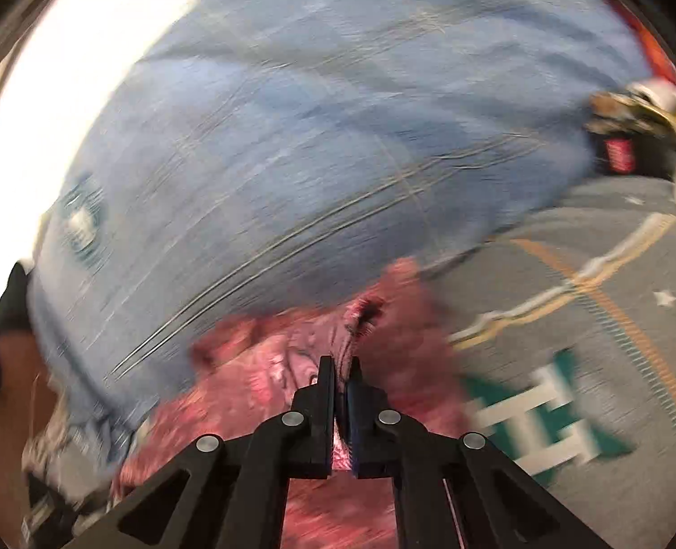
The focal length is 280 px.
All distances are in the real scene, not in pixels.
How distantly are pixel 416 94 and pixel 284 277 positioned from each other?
20.0cm

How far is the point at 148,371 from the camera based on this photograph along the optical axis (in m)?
0.332

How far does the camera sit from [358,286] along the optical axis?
25.4cm

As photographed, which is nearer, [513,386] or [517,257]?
[513,386]

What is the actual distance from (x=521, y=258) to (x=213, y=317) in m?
0.298

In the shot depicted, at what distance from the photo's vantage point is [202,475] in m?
0.049

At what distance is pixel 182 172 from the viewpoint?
223mm

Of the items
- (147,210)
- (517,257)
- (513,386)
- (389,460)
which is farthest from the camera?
(147,210)

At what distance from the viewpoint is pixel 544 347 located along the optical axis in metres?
0.110

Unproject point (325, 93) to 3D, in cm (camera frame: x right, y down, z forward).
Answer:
(-0.9, -14.8, 19.0)

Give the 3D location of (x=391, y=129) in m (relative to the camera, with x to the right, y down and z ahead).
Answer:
(0.043, -0.115, 0.194)

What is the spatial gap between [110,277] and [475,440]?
405 millimetres

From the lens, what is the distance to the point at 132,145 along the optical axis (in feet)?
0.708

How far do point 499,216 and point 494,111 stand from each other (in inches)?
3.65

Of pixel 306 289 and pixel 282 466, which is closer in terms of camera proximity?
pixel 282 466

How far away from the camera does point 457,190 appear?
0.679 ft

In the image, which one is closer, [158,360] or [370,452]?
[370,452]

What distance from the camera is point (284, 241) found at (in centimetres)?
23.9

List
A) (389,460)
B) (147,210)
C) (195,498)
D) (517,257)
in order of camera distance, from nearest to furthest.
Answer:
(195,498) → (389,460) → (517,257) → (147,210)

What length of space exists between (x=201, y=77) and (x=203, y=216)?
5.65 inches

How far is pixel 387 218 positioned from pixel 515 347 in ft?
0.468

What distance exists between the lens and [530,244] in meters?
0.166

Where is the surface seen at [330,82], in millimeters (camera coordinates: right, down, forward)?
(-5, -157, 186)
